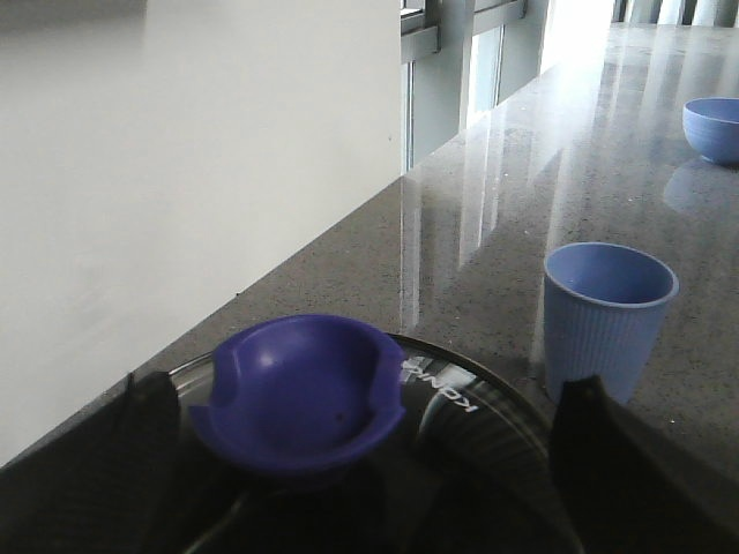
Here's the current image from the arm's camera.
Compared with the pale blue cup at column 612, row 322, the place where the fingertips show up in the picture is lower.
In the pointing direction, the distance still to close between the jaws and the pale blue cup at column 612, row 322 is 21 cm.
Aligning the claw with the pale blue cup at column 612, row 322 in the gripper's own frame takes 15 cm to the right and 9 cm down.
